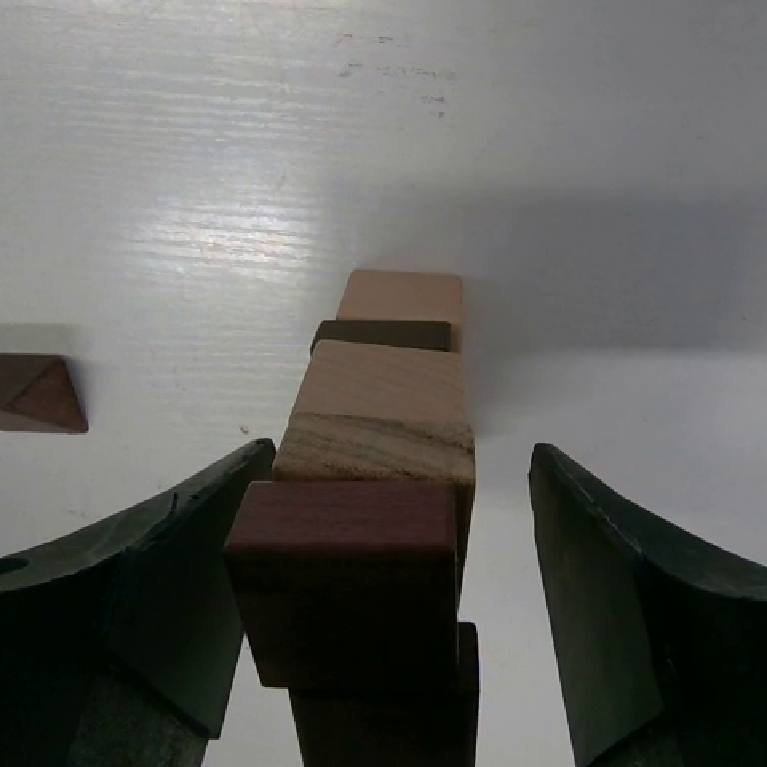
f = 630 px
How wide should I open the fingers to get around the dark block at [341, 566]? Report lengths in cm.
3 centimeters

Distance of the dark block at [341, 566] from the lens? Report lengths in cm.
8 centimeters

